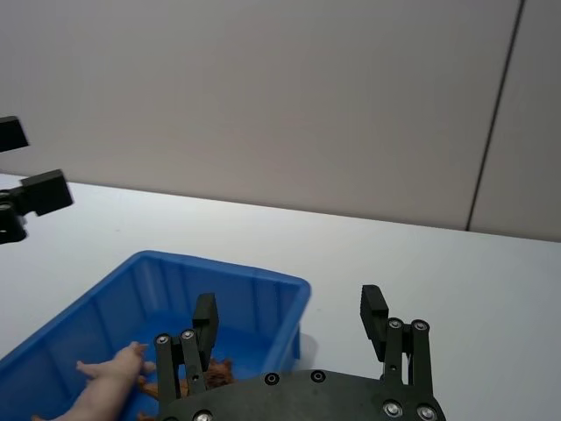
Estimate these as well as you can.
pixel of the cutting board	Not visible
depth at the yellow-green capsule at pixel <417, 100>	Can't see any yellow-green capsule
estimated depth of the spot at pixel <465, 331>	333 mm
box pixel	<220, 264>
